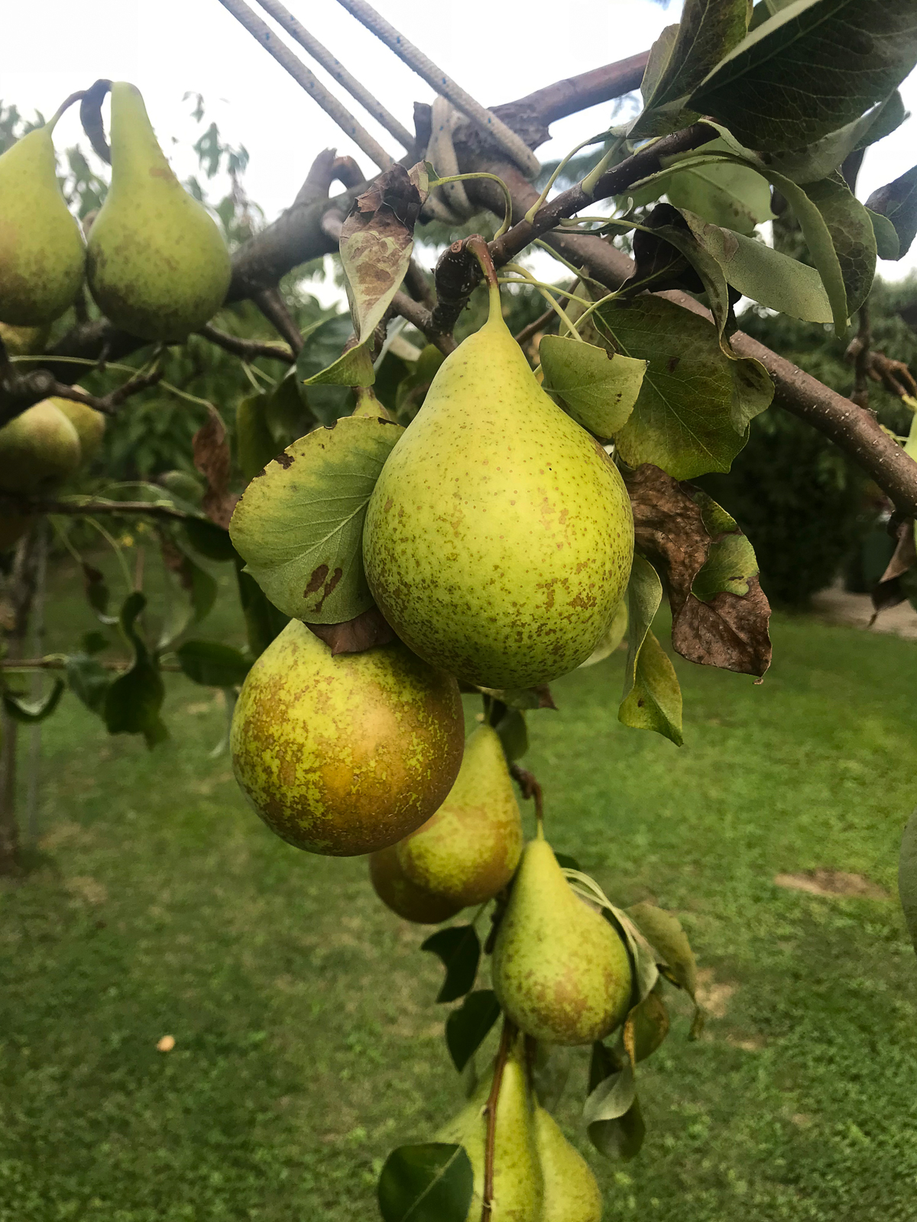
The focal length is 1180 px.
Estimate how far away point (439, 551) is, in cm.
26.7
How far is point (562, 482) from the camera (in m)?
0.27
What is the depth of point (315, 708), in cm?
31.8
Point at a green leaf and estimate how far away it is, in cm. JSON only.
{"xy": [315, 519], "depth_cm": 29.0}
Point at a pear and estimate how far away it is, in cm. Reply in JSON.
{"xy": [495, 523], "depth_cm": 26.5}
